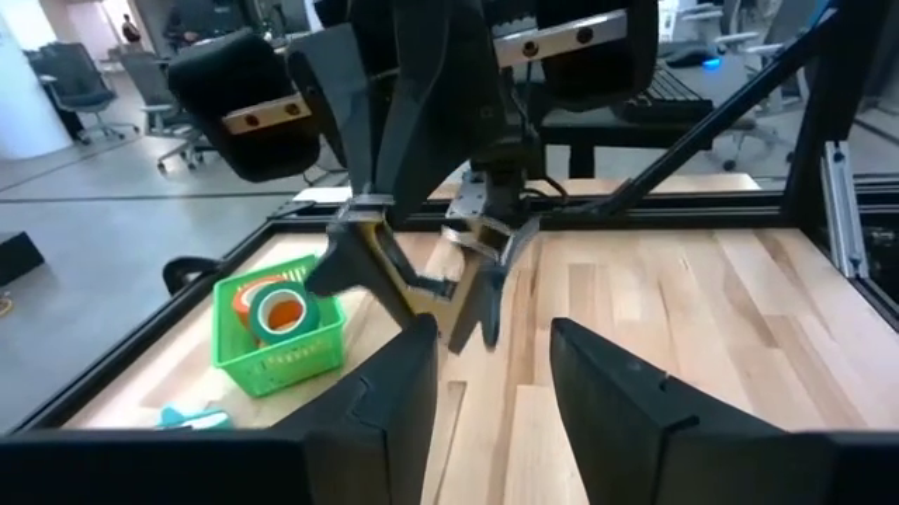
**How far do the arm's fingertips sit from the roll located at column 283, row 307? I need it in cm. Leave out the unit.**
36.7

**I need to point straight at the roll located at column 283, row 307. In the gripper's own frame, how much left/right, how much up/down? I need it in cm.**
left by 17.4, then down by 13.7

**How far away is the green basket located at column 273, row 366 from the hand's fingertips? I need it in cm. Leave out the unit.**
34.7

